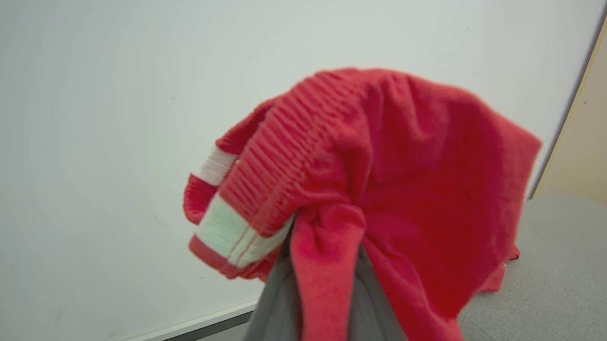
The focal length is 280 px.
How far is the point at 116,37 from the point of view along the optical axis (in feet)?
1.447

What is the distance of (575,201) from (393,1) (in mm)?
823

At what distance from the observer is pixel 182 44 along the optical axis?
0.487 metres

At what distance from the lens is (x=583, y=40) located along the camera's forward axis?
114.3 cm

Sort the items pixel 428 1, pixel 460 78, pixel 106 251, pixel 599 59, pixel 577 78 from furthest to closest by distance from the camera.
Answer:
1. pixel 577 78
2. pixel 599 59
3. pixel 460 78
4. pixel 428 1
5. pixel 106 251

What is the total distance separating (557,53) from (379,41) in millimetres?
984

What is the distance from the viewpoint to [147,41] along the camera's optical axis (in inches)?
18.20

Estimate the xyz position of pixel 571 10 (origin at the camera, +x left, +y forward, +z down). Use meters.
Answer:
(-1.051, 1.016, -0.636)

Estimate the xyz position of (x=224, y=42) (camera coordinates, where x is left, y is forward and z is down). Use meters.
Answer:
(0.143, 0.518, -0.231)

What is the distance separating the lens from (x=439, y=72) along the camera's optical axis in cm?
80.0

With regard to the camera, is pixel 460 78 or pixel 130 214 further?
pixel 460 78

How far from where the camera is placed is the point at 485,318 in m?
0.421

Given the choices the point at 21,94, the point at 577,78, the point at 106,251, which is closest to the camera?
the point at 21,94

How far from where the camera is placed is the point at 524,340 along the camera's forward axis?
14.85 inches

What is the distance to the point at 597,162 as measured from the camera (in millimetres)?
1053

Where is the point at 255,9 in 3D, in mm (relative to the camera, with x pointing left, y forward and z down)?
(87, 526, -296)

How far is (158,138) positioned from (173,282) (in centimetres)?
33.2

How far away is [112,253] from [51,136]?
23.7 centimetres

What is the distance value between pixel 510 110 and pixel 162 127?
1222 mm

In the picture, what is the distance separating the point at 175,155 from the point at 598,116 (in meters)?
1.566

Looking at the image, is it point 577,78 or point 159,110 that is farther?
point 577,78

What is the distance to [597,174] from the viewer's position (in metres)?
1.050

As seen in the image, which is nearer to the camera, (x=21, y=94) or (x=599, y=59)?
(x=21, y=94)
